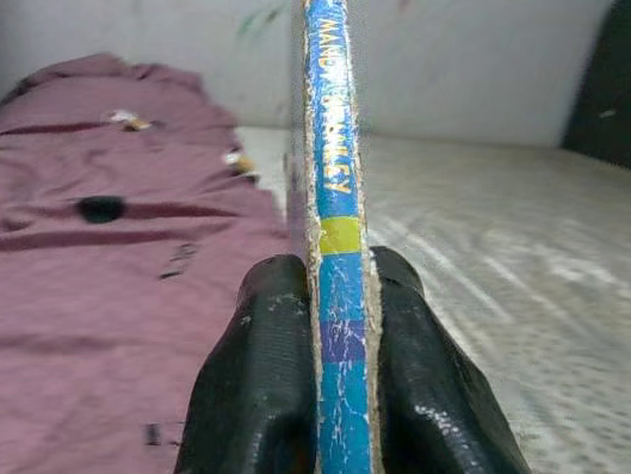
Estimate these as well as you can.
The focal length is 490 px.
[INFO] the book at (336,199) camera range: 3 inches
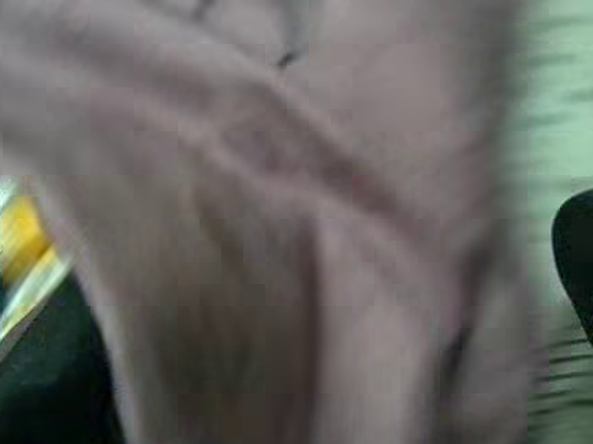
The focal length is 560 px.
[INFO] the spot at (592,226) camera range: 3 inches
